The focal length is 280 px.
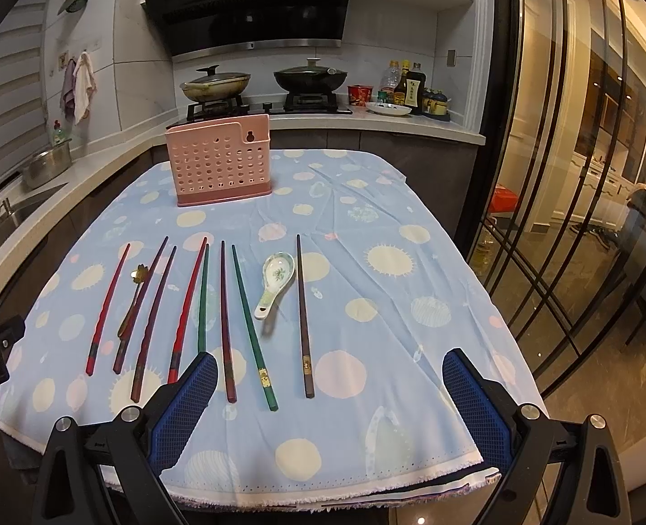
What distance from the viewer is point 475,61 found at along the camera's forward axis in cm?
82.1

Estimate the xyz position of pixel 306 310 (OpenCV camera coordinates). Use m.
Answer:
(-0.017, 0.050, 0.290)

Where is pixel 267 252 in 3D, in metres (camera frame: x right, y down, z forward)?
(-0.074, -0.014, 0.365)

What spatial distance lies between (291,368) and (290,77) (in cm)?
113.1

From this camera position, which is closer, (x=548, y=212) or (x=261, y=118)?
(x=261, y=118)

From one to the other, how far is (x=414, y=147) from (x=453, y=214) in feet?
1.279

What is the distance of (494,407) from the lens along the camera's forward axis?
0.067m

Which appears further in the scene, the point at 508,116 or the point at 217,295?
the point at 508,116

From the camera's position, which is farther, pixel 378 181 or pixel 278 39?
pixel 278 39

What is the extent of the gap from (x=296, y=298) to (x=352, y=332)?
2.91 inches

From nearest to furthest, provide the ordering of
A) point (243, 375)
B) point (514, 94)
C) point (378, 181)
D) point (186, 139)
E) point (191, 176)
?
point (243, 375)
point (186, 139)
point (191, 176)
point (378, 181)
point (514, 94)

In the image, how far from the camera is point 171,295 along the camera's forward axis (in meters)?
0.296

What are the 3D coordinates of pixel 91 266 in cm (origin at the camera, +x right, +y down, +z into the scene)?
(-36.6, 0.0, 33.1)

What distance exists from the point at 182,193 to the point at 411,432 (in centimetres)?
50.1

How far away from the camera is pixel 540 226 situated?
2.524ft

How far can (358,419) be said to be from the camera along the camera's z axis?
0.196 m

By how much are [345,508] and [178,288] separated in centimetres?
29.2

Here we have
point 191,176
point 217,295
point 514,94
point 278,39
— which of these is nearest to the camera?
point 217,295

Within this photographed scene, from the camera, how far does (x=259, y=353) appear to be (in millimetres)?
241

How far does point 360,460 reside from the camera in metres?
0.168

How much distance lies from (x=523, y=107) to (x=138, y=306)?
1262 mm

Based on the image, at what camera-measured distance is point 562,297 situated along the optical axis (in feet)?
2.137

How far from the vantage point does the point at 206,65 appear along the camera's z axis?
3.732 ft
